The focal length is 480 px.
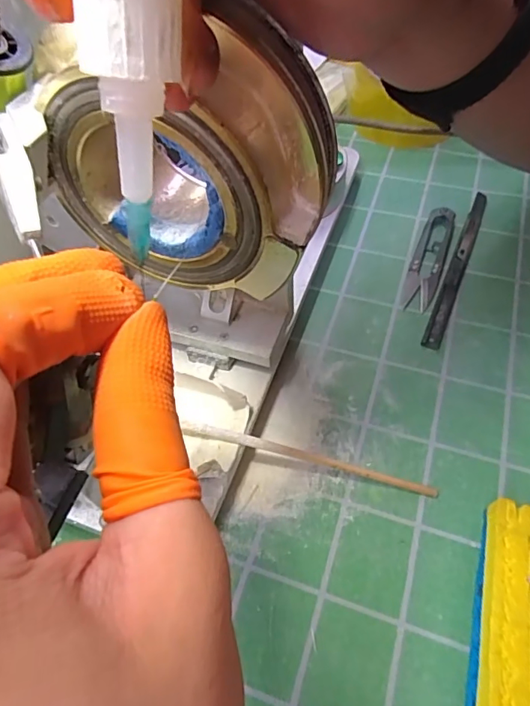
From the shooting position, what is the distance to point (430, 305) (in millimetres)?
330

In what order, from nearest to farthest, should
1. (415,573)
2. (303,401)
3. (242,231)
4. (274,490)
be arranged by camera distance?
(242,231), (415,573), (274,490), (303,401)

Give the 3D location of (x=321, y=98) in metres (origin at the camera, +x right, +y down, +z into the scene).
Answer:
(0.020, -0.090, 0.169)

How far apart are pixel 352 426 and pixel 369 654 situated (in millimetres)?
115

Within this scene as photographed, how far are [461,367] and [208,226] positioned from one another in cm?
19.8

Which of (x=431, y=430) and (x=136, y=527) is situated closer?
(x=136, y=527)

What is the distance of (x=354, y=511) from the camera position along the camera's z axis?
0.256 m

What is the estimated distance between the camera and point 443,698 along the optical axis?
0.209 m

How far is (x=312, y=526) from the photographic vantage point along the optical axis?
0.827ft

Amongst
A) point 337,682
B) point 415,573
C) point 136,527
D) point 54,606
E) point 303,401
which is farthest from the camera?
point 303,401

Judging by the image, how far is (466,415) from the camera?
11.17 inches

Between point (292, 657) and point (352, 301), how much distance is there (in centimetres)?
21.8

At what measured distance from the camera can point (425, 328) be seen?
321mm

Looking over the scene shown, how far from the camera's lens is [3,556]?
7.5 centimetres

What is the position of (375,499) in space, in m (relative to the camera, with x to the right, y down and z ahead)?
(0.060, 0.080, 0.259)

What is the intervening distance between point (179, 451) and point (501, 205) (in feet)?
1.221

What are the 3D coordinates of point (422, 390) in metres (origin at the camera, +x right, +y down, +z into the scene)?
(0.097, 0.023, 0.295)

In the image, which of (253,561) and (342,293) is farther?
(342,293)

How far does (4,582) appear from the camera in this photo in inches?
2.85

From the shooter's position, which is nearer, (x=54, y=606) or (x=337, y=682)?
(x=54, y=606)

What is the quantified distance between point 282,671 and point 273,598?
0.098ft

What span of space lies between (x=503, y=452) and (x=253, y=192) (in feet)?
0.679

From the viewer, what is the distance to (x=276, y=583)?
23.7 centimetres
